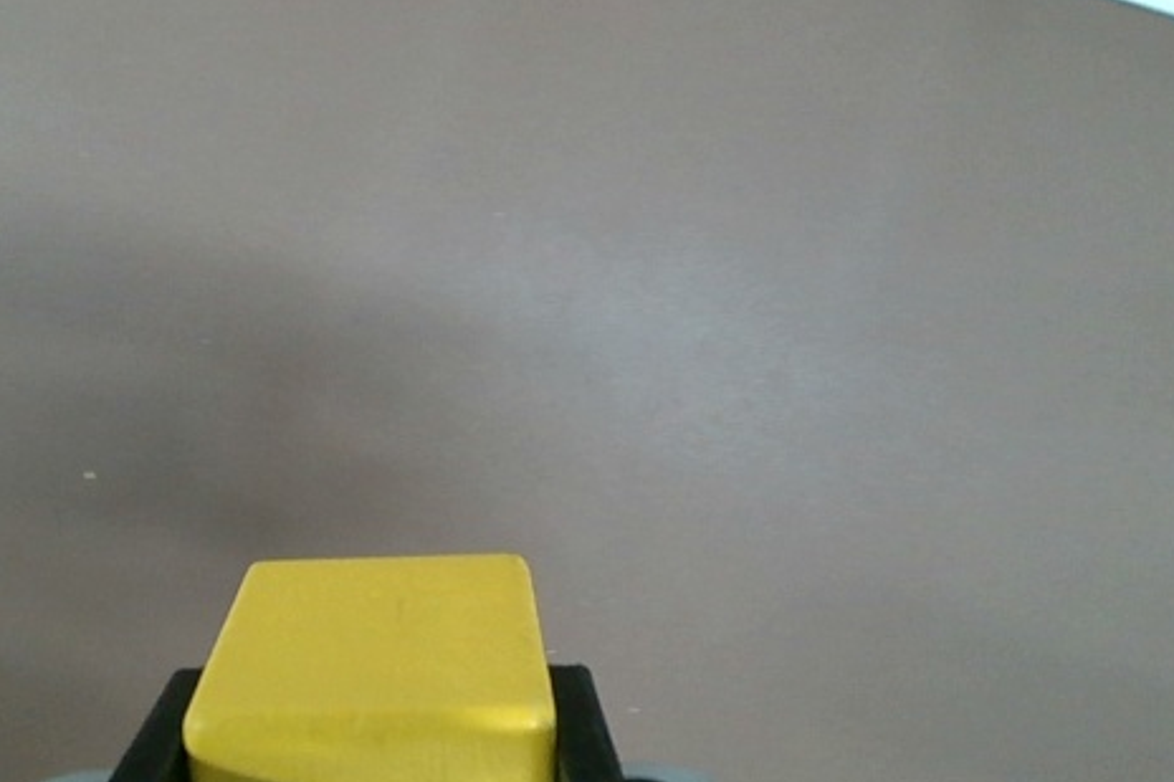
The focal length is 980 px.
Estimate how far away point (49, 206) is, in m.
0.419
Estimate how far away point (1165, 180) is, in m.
0.405
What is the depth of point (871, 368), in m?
0.410
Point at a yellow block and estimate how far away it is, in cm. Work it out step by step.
Pixel: (370, 719)
Endpoints: (193, 757), (552, 757)
Span in the image = 552 - 193 = 359 px
Physical span ≈ 4.7 cm
Depth = focal length · physical span / span in the image = 980 · 4.7 / 359 = 12.8 cm
